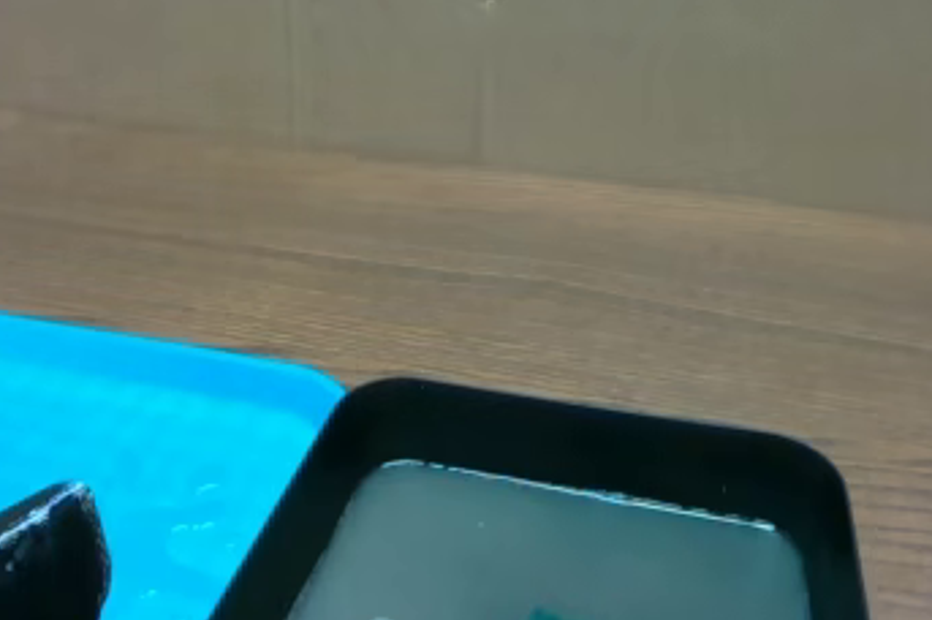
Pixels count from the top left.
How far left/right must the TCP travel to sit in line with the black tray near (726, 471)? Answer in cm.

7.6 cm to the right.

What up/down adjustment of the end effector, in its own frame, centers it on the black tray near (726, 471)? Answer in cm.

15.8 cm down.

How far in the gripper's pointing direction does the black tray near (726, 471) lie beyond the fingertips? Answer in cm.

About 19.1 cm.

